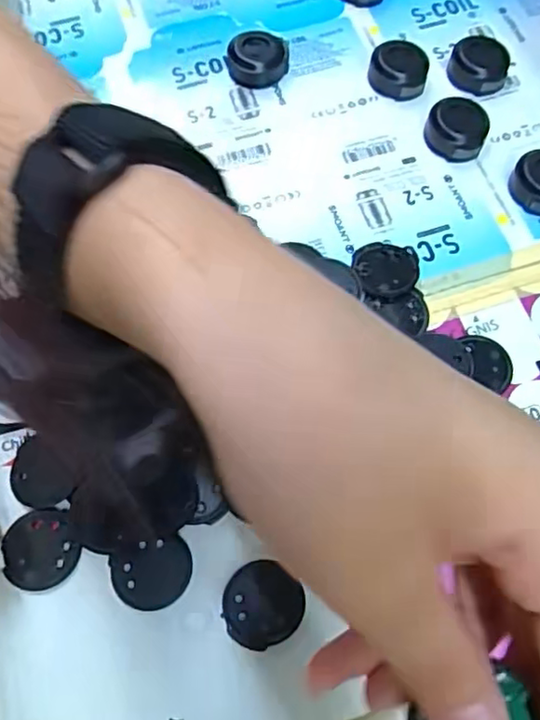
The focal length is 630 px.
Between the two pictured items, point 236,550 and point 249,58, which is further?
point 249,58

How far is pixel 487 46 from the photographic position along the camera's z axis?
32.2 centimetres

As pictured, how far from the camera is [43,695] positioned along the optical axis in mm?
215

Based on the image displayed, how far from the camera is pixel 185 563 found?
0.235 meters

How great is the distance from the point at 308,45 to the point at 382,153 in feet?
0.273

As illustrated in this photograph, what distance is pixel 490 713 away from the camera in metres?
0.119

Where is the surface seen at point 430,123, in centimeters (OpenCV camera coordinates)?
(7.9, -11.6, 30.9)

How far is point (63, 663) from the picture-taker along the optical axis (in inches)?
8.66

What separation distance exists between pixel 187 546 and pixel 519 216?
21.0cm

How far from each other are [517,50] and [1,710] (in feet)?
1.246

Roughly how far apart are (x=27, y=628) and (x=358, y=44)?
0.323 metres

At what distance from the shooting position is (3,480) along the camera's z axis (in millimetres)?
255

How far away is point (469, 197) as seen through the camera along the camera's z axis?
0.977ft

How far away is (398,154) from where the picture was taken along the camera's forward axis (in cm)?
31.1

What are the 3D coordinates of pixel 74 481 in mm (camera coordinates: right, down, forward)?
(-76, 48, 249)

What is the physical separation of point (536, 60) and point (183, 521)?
29.8 cm

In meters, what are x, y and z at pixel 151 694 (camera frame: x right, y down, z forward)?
(-0.042, 0.118, 0.217)

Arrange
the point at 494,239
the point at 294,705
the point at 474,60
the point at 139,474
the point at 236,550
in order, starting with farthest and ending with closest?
1. the point at 474,60
2. the point at 494,239
3. the point at 236,550
4. the point at 294,705
5. the point at 139,474

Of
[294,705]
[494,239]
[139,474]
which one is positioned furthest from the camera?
[494,239]

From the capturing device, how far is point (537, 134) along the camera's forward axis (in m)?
0.314

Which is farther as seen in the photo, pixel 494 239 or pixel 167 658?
pixel 494 239

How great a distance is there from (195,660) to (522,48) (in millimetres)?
337
